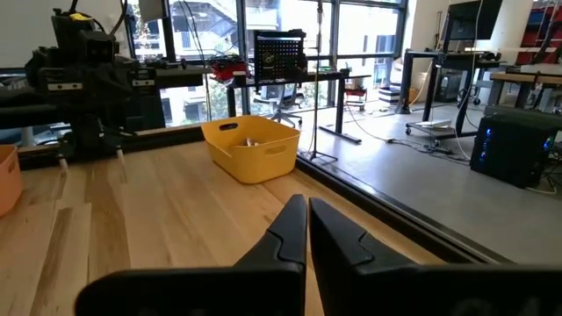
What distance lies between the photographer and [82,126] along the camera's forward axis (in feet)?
2.004

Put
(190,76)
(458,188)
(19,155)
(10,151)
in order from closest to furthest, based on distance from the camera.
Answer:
(10,151), (19,155), (190,76), (458,188)

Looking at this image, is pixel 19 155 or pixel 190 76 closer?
pixel 19 155

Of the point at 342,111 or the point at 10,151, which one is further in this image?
the point at 342,111

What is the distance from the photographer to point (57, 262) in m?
0.337

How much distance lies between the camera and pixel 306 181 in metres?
0.534

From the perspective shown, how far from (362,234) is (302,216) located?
18 mm

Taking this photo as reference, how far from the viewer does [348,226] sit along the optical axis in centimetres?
7.8

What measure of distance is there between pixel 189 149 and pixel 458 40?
342.4 centimetres

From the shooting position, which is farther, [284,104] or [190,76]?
[284,104]

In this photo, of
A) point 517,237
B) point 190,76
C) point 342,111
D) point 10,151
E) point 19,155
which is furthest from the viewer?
point 342,111

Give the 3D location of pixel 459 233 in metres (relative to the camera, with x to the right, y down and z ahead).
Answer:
(1.044, 0.456, 1.699)

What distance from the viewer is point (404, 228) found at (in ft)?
1.267

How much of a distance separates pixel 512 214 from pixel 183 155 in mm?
2166

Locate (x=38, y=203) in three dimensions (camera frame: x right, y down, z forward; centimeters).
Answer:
(-40.5, 7.4, 46.0)

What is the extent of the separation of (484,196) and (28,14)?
378.8 cm

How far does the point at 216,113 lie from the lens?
335.8 centimetres

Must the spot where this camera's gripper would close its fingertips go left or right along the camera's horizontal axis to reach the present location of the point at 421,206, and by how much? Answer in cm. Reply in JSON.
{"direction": "right", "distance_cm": 93.7}

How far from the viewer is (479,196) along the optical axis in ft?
6.940

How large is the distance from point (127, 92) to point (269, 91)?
126.47 inches

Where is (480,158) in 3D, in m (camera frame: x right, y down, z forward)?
(1.721, 0.003, 2.497)

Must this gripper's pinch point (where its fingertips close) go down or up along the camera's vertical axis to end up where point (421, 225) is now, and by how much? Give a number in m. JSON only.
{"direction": "down", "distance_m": 0.071}

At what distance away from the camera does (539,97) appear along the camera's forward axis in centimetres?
266.8

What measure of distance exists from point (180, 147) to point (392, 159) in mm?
2435

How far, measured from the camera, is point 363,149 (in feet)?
9.950

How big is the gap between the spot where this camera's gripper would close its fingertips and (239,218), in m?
0.332

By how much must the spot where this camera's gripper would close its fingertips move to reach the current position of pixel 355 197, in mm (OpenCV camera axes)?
(101, 44, 351)
